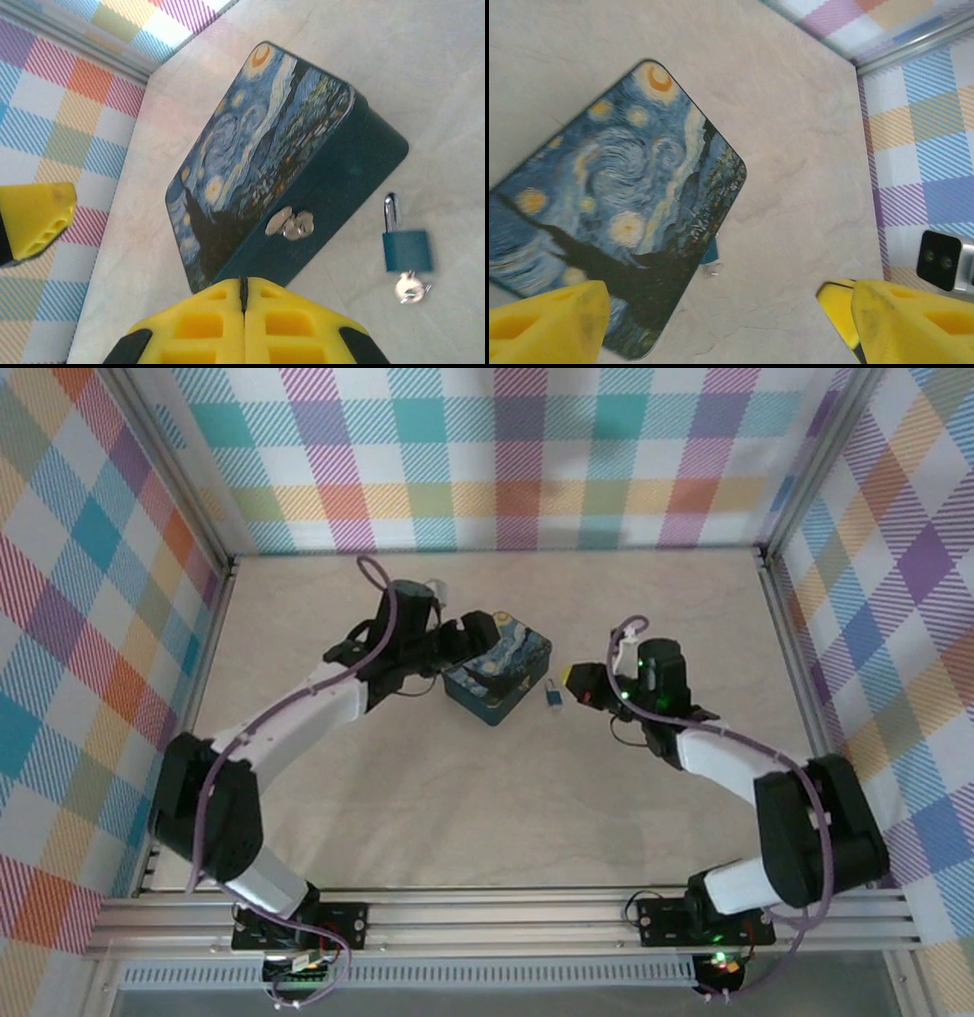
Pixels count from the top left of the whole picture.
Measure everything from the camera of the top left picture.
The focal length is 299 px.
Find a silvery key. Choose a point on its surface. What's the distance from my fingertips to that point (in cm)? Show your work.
Where the fingertips would meet: pixel (243, 295), depth ≈ 9.3 cm
Silvery key: pixel (409, 288), depth ≈ 17.6 cm
Forward = object depth − fingertip depth = 17.6 − 9.3 = 8.3 cm
Right of the fingertips ≈ 10.0 cm
Down from the fingertips ≈ 2.8 cm
Distance = √(forward² + right² + down²) = √(8.3² + 10.0² + 2.8²) = 13.3 cm
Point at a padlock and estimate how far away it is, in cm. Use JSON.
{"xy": [407, 251], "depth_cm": 17.3}
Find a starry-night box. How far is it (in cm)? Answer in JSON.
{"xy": [265, 159], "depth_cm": 19.4}
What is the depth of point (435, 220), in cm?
17.7
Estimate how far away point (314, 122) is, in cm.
17.2
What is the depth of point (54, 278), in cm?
67.0
